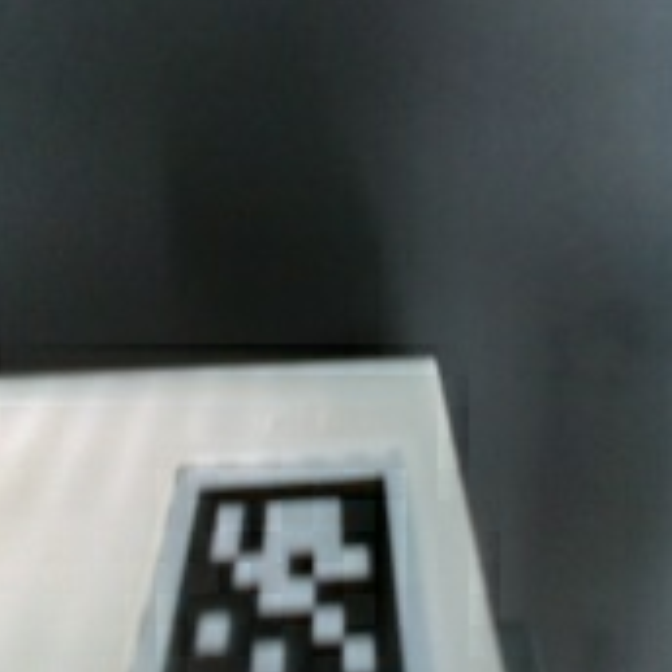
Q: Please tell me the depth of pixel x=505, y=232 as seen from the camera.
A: 0.087 metres
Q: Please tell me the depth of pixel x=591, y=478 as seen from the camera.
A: 0.095 metres
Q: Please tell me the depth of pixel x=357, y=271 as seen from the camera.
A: 0.087 metres
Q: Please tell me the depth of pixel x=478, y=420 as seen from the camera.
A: 0.093 metres
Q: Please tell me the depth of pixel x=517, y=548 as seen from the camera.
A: 0.097 metres
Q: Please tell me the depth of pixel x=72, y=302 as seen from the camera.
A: 0.086 metres
